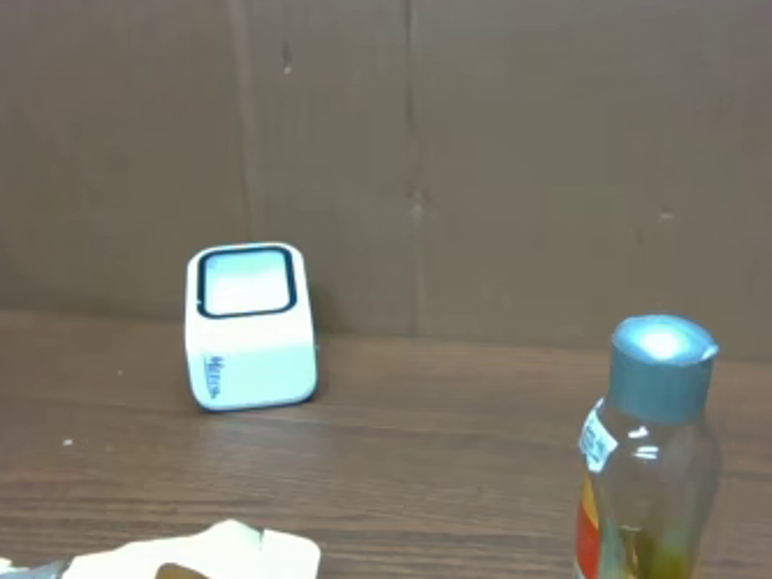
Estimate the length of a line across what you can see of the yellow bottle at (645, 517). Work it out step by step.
Real size: about 4.0 cm
Edges: (578, 511), (705, 523)
Size in pixels = sqrt((705 - 578)^2 + (523 - 511)^2) = 128 px
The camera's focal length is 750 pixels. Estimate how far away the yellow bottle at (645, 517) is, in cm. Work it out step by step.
Depth = focal length * real size / size in pixels = 750 * 4.0 / 128 = 23.4 cm
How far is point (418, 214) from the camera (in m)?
0.609
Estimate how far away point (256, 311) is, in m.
0.540
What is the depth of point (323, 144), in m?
0.607
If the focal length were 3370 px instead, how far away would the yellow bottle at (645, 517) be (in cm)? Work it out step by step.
Depth = focal length * real size / size in pixels = 3370 * 4.0 / 128 = 105.3 cm
